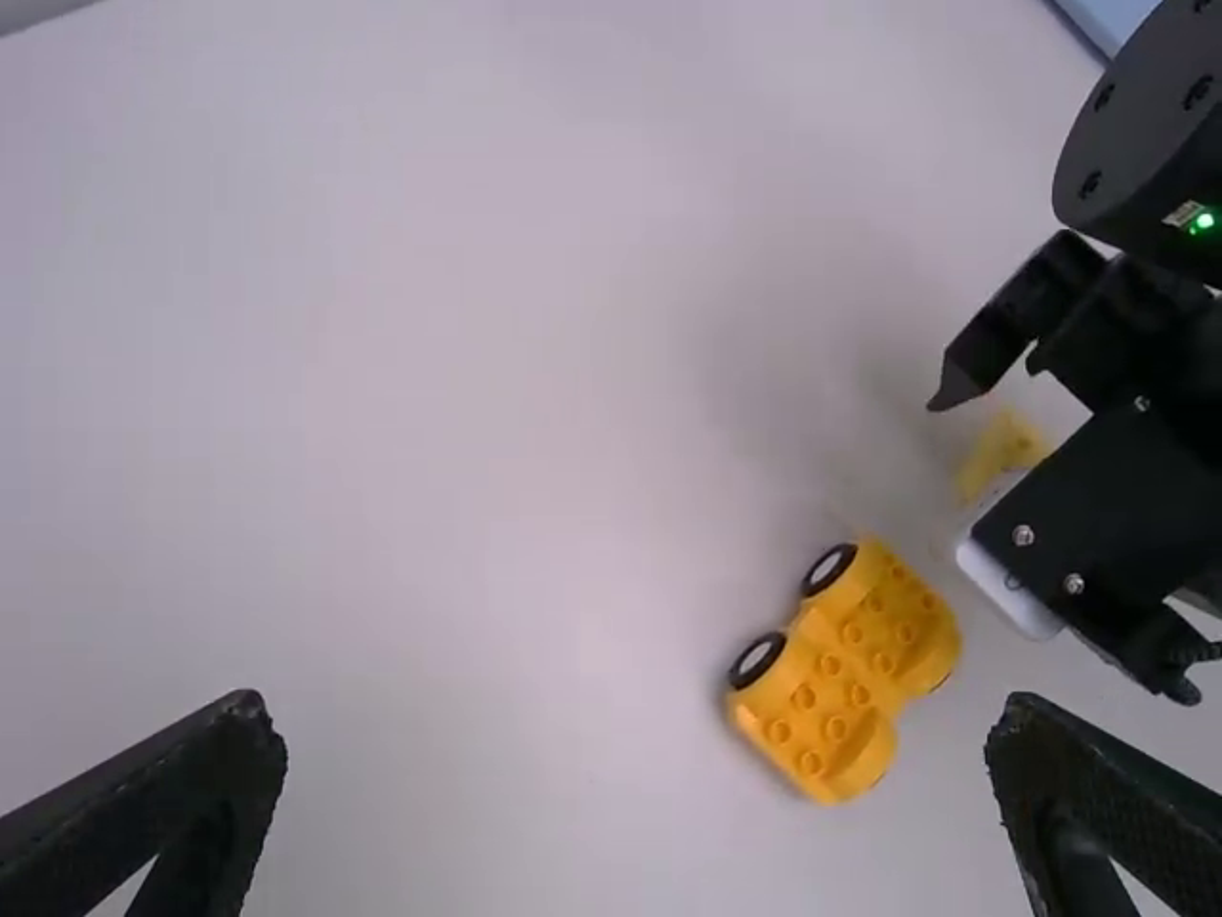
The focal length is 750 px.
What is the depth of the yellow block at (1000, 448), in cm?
33.5
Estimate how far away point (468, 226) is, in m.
0.312
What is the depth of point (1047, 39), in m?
0.440
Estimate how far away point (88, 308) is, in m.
0.266
